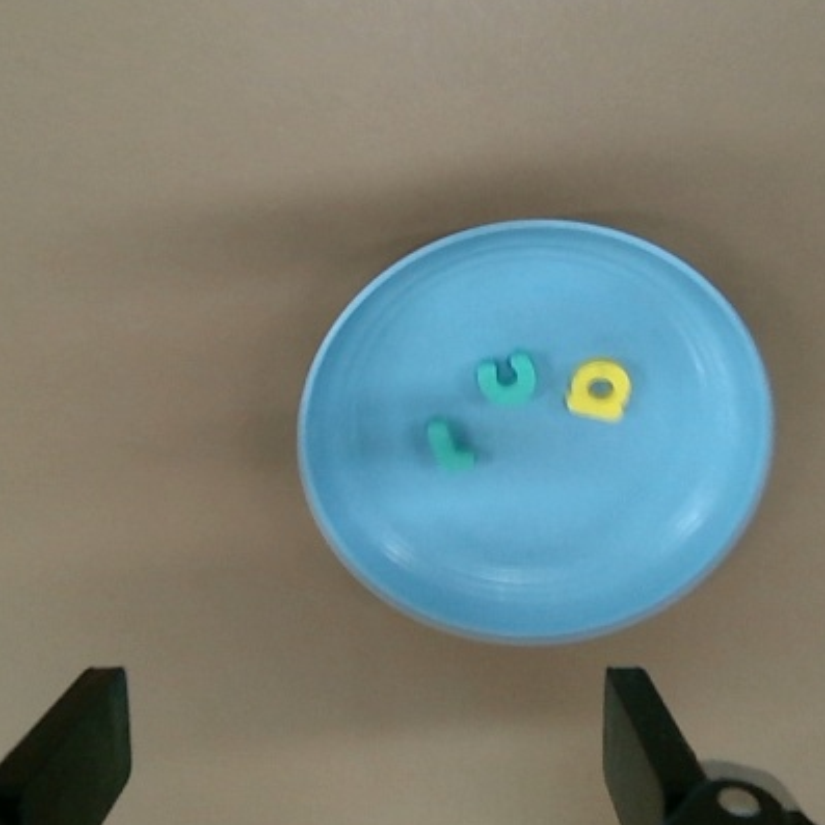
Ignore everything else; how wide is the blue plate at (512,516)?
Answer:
19.4 cm or so.
